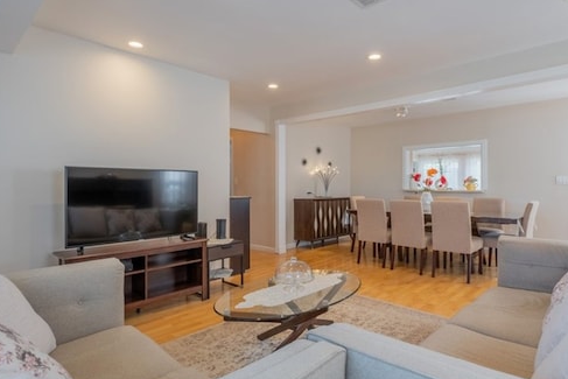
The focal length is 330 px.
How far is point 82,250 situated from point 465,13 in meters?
3.55

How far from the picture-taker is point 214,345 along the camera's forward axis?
238 centimetres

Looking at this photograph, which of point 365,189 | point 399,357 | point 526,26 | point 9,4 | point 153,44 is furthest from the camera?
point 365,189

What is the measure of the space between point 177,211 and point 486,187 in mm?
4877

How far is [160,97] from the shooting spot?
11.9ft

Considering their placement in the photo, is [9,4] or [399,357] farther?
[9,4]

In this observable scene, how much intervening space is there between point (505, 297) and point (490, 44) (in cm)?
230

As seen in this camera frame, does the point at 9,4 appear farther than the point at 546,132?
No

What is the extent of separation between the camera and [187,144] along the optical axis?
3835mm

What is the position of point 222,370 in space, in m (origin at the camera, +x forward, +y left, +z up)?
(2.05, 0.37, -1.10)

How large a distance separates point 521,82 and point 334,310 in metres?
2.81

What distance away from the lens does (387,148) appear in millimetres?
6681

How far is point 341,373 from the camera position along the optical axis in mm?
876

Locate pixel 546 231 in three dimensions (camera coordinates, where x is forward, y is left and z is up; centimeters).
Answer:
(473, -396, -63)

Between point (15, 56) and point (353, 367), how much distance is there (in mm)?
3391

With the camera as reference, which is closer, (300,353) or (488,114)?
(300,353)

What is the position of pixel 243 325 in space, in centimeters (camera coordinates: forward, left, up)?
(268, 32, -109)

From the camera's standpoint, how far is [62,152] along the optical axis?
305 centimetres

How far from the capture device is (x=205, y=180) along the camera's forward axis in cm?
400

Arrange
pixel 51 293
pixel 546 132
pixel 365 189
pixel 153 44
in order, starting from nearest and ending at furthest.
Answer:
pixel 51 293 < pixel 153 44 < pixel 546 132 < pixel 365 189

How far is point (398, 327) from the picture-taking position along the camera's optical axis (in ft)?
8.40

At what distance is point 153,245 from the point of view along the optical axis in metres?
3.19

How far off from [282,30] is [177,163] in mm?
1820
